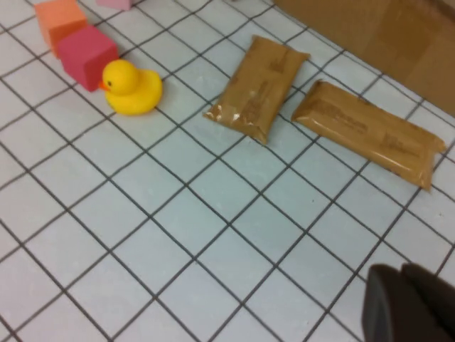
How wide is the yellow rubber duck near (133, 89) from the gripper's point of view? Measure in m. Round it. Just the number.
0.05
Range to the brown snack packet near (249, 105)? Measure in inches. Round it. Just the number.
15
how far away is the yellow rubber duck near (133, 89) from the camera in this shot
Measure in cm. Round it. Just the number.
37
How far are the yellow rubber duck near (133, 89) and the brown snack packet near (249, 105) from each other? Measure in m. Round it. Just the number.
0.10
